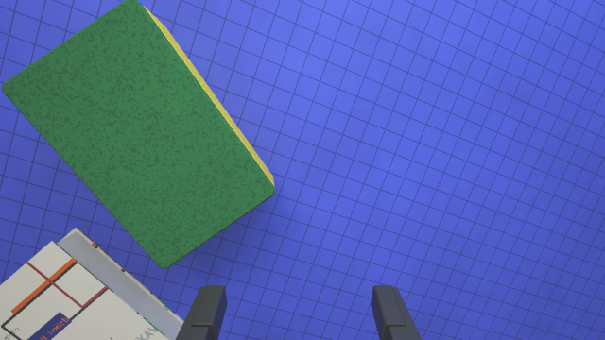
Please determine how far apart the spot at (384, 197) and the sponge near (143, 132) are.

roughly 143 millimetres

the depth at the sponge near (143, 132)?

Close to 132 millimetres.

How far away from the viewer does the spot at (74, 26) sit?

I'd estimate 153 millimetres.

